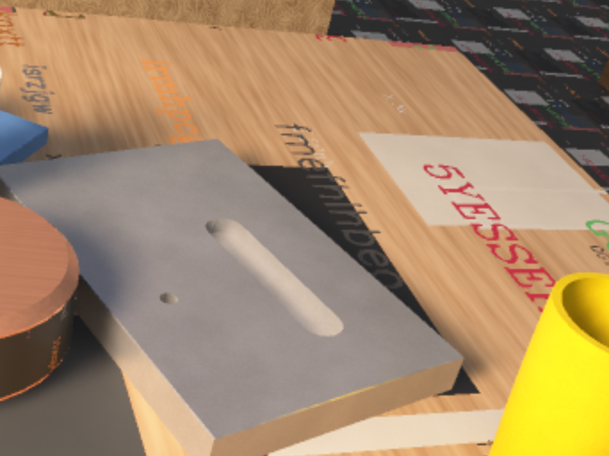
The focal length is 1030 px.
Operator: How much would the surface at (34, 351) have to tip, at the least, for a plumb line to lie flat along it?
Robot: Approximately 0°.
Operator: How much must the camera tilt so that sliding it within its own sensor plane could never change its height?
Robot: Approximately 60°.
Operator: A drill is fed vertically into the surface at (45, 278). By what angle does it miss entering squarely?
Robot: Approximately 0°.
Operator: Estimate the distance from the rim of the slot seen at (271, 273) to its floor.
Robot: Approximately 0.007 metres.
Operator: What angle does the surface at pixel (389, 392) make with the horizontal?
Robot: Approximately 89°.
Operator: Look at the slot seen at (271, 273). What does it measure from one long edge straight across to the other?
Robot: Approximately 0.017 metres.
